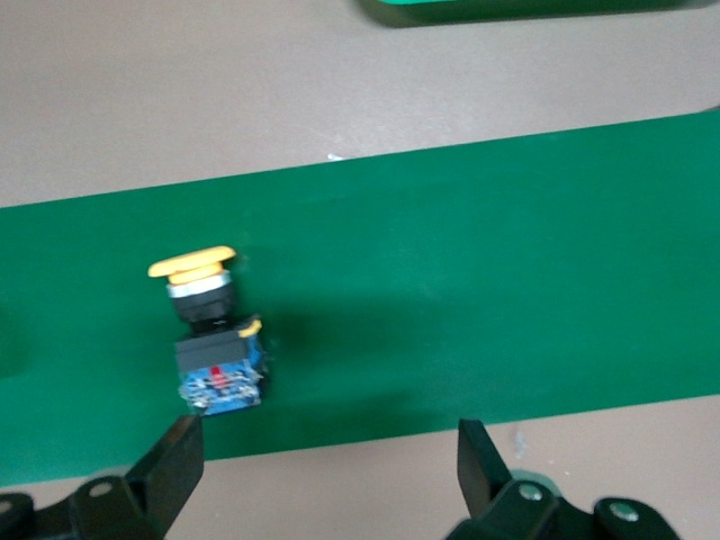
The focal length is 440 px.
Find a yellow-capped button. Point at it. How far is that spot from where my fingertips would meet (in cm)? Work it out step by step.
Where the fingertips would meet: at (334, 430), depth ≈ 16.4 cm
Yellow-capped button: at (191, 267), depth ≈ 20.9 cm
Ahead = object depth - fingertip depth = 20.9 - 16.4 = 4.5 cm
Right of the fingertips ≈ -7.2 cm
Down from the fingertips ≈ -6.2 cm
Distance = sqrt(ahead^2 + right^2 + down^2) = sqrt(4.5^2 + (-7.2)^2 + (-6.2)^2) = 10.5 cm
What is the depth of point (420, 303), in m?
0.225
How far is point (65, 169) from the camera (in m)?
0.289
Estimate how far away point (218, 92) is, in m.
0.284
